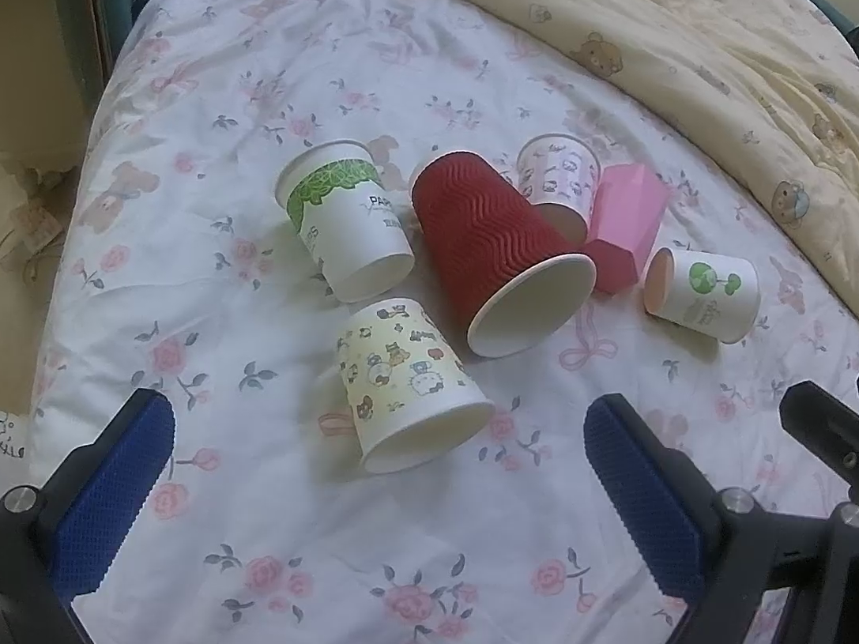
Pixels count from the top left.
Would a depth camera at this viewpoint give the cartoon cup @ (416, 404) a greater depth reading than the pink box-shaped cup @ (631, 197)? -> no
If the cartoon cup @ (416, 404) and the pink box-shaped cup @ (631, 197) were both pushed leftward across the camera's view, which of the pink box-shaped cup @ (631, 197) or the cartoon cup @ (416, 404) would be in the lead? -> the cartoon cup
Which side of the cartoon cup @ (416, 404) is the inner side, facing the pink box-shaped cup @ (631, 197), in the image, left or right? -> right
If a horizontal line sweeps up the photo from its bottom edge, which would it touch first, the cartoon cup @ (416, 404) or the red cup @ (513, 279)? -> the cartoon cup
